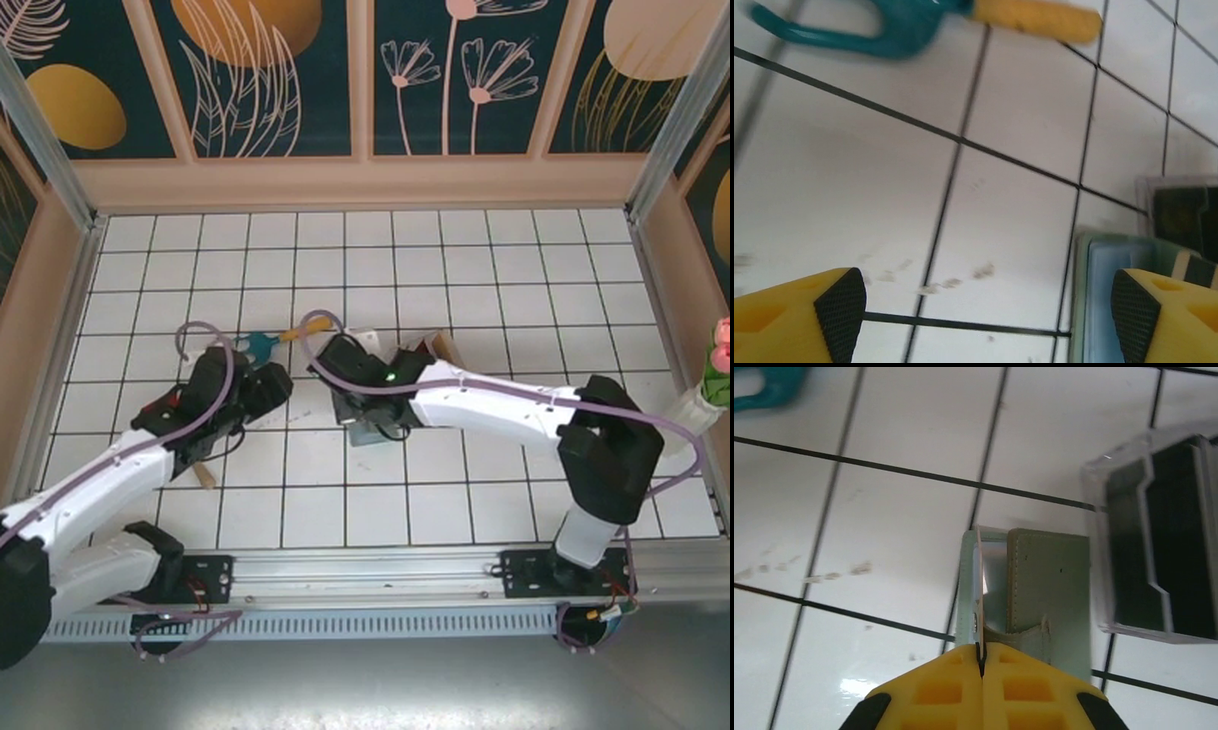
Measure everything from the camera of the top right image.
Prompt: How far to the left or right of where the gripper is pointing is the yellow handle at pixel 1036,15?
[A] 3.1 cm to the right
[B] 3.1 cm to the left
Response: A

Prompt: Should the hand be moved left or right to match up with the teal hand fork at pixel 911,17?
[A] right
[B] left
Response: B

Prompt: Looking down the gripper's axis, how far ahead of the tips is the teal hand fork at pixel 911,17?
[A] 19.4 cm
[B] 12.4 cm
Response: B

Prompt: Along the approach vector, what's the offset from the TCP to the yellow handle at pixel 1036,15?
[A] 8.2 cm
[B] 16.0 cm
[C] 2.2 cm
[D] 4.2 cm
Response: B

